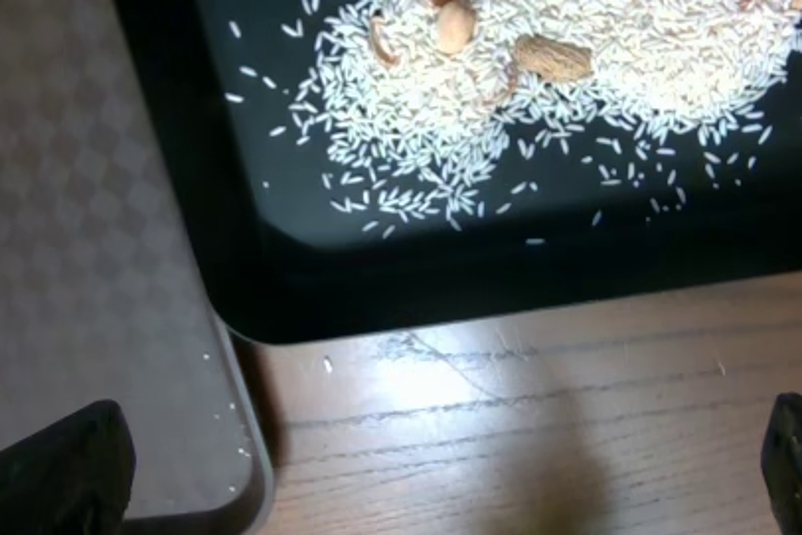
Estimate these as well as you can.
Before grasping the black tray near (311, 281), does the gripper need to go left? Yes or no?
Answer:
Yes
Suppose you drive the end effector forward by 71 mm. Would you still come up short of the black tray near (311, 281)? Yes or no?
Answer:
Yes
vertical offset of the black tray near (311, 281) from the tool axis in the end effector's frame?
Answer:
Down 62 mm
